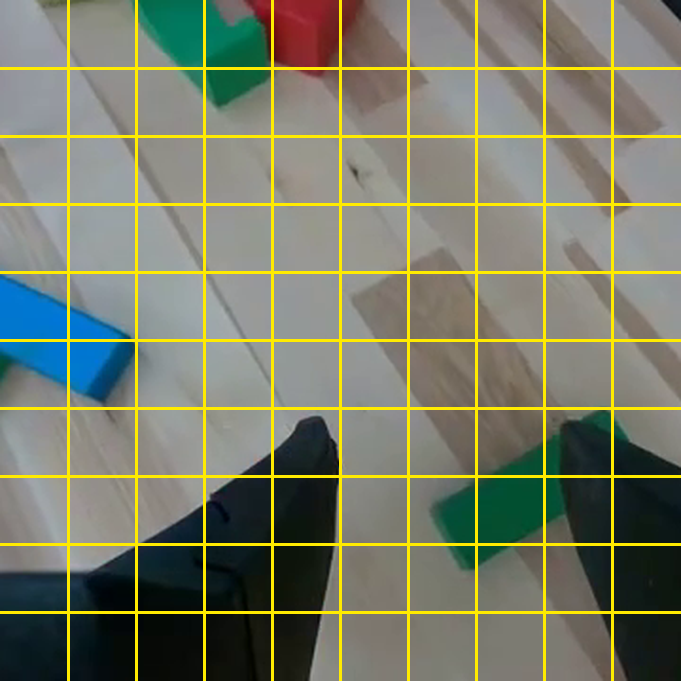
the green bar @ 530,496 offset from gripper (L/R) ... Right: 3.7 centimeters.
